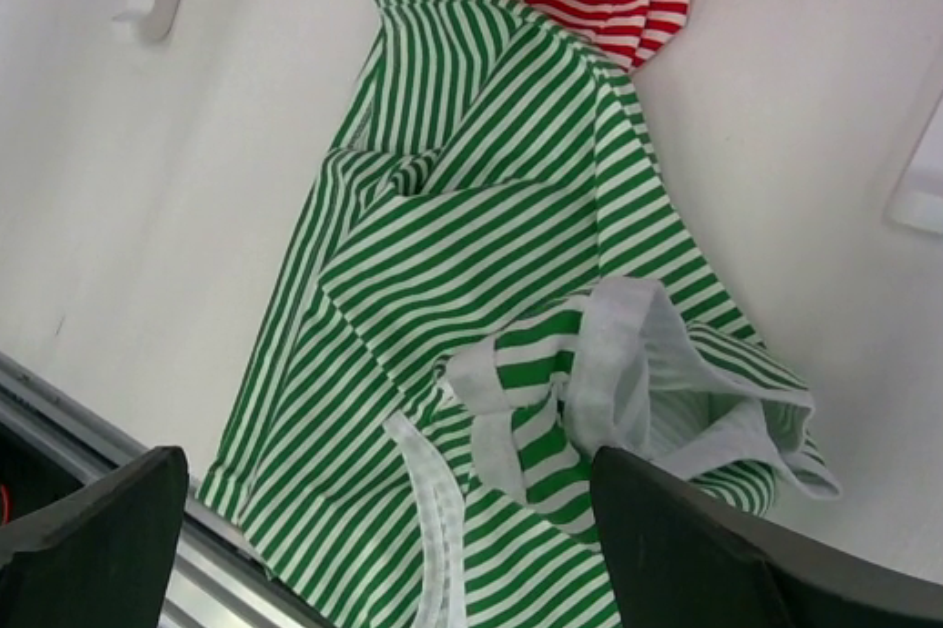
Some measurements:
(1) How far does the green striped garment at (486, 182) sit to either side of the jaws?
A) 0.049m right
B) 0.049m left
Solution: A
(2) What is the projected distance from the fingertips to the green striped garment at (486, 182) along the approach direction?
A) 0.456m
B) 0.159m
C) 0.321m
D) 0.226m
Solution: D
